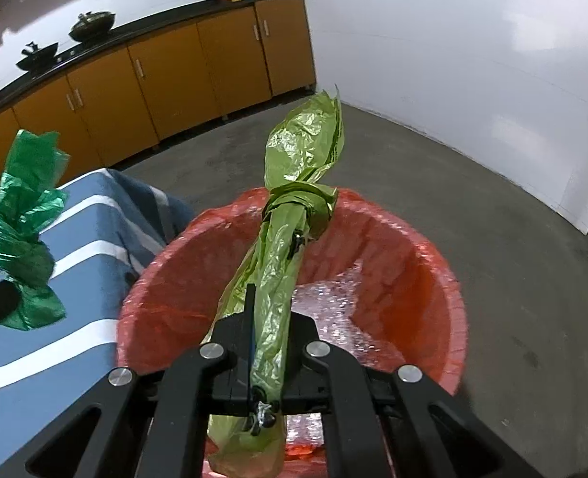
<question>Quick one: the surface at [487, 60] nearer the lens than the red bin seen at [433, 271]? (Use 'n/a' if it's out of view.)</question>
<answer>no</answer>
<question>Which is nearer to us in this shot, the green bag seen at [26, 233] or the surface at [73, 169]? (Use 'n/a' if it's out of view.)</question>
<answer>green bag seen at [26, 233]</answer>
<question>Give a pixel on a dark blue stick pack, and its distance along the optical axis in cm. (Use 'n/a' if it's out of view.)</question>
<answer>n/a</answer>
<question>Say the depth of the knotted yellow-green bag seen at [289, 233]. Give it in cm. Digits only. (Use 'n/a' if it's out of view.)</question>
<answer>10.6</answer>
